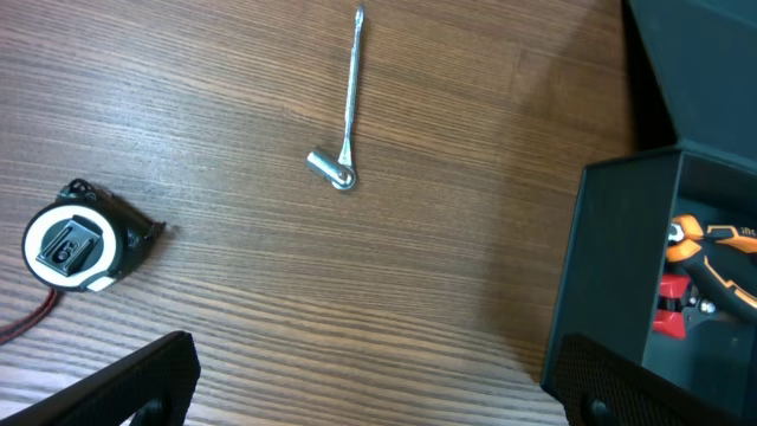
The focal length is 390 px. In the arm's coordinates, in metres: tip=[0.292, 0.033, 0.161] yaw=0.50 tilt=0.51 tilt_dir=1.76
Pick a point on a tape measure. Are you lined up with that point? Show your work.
Tape measure: pixel (90, 237)
Going straight down, the gripper lands at: (334, 267)
Gap right in the image ≈ -0.139 m
Gap up in the image ≈ 0.023 m
Image right, in the arm's axes = (cos(yaw), sin(yaw)) = (cos(0.50), sin(0.50)) = (0.878, 0.479)
Image up, in the arm's axes = (-sin(yaw), cos(yaw)) = (-0.479, 0.878)
Move = gap right × image right + gap up × image up = -0.139 × (0.878, 0.479) + 0.023 × (-0.479, 0.878) = (-0.133, -0.046) m
New position = tip + move = (0.292, 0.033) + (-0.133, -0.046) = (0.159, -0.013) m
Length of the move = √((-0.133)² + (-0.046)²) = 0.141 m
Lined up (within 0.02 m)? 0.141 ≥ 0.02, so no
